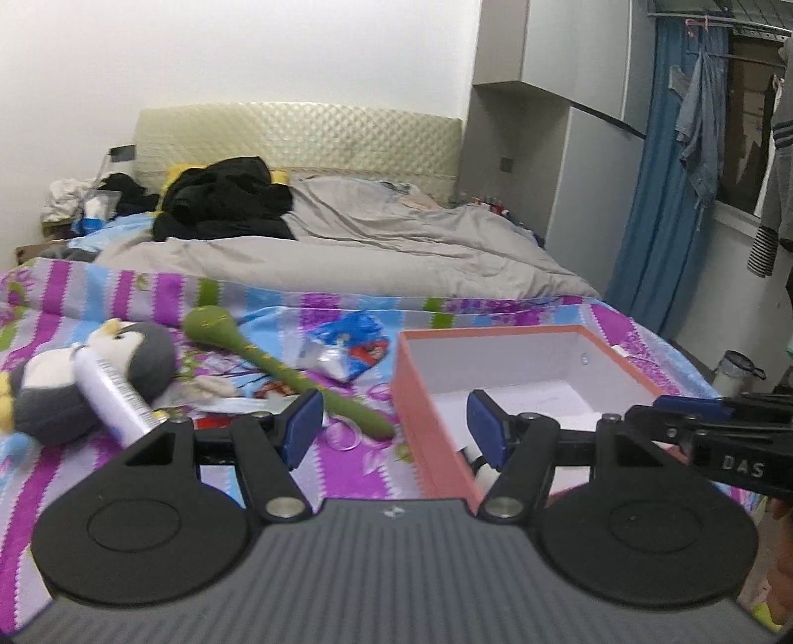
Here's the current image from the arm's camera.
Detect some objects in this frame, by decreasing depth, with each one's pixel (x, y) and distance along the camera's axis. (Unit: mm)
1. cream padded headboard: [423, 150]; 2045 mm
2. blue curtain: [657, 267]; 1997 mm
3. gray cabinet: [568, 174]; 1876 mm
4. gray cabinet: [596, 55]; 1541 mm
5. black clothing: [134, 199]; 1494 mm
6. gray blanket: [361, 237]; 1127 mm
7. black clothing: [237, 196]; 1043 mm
8. pink storage box: [566, 373]; 658 mm
9. green plush massage stick: [213, 326]; 634 mm
10. blue plastic snack bag: [341, 350]; 615 mm
11. white cylindrical container: [127, 416]; 354 mm

